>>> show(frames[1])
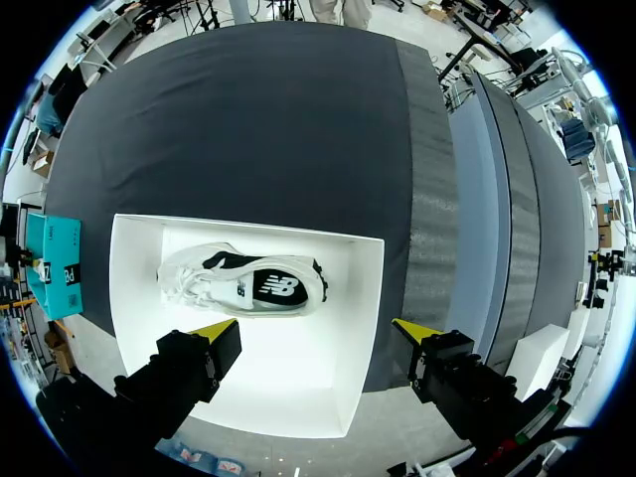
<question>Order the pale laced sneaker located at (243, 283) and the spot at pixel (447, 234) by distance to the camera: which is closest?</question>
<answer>The pale laced sneaker located at (243, 283).</answer>
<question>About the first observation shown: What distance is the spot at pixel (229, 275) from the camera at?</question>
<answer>Roughly 0.261 m.</answer>
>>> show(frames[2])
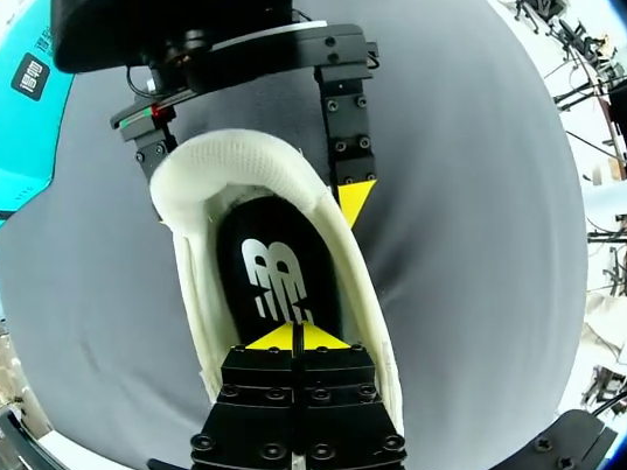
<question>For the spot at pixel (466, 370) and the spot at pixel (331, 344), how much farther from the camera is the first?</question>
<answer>Roughly 0.081 m.</answer>
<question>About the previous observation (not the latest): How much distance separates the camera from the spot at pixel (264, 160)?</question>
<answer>Roughly 0.355 m.</answer>
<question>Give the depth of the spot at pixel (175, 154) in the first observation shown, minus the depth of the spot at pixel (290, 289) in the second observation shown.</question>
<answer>0.216 m.</answer>
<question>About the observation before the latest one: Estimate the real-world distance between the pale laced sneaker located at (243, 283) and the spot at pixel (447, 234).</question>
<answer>Roughly 0.398 m.</answer>
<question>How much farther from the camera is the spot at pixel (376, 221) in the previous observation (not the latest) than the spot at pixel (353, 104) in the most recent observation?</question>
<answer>0.266 m.</answer>
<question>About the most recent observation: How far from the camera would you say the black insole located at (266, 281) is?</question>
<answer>Roughly 0.124 m.</answer>
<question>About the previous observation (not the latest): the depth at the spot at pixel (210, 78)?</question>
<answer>Roughly 0.346 m.</answer>
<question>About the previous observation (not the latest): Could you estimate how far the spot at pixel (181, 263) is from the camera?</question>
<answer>Roughly 0.284 m.</answer>
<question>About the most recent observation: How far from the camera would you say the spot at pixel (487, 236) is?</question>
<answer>Roughly 0.175 m.</answer>
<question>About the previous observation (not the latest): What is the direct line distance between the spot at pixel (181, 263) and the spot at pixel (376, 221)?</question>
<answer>Roughly 0.341 m.</answer>
